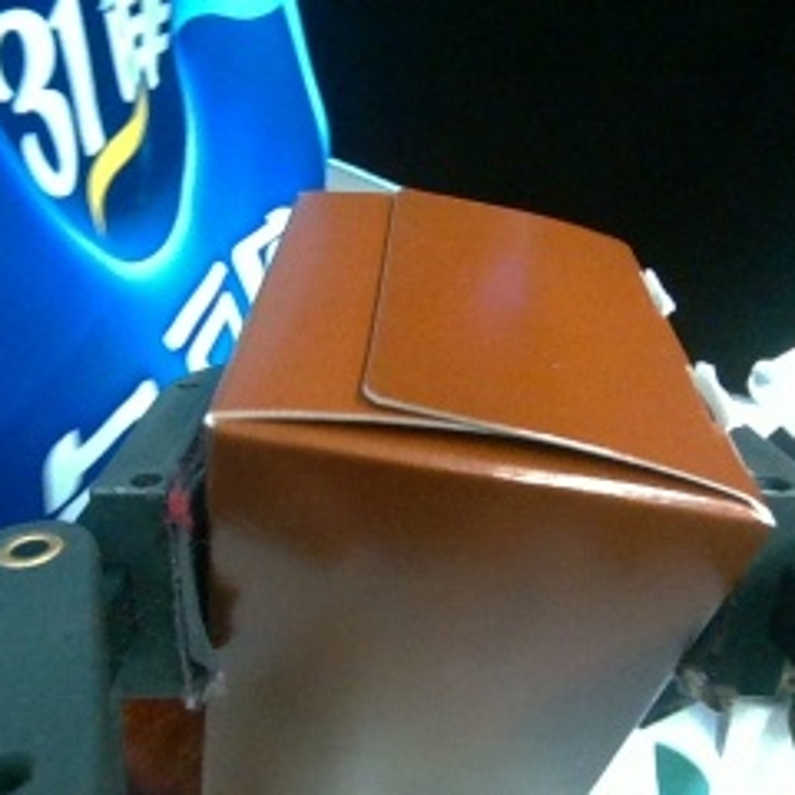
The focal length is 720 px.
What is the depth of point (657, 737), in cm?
23.6
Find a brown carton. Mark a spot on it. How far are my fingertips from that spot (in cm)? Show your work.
Where the fingertips would meet: pixel (423, 439), depth: about 11.2 cm
Brown carton: pixel (491, 518), depth: about 6.8 cm
Forward = object depth - fingertip depth = 6.8 - 11.2 = -4.4 cm
Right of the fingertips: about 0.2 cm
Down from the fingertips: about 0.5 cm
Distance = sqrt(forward^2 + right^2 + down^2) = sqrt((-4.4)^2 + 0.2^2 + 0.5^2) = 4.4 cm
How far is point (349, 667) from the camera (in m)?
0.082
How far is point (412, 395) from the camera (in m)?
0.071
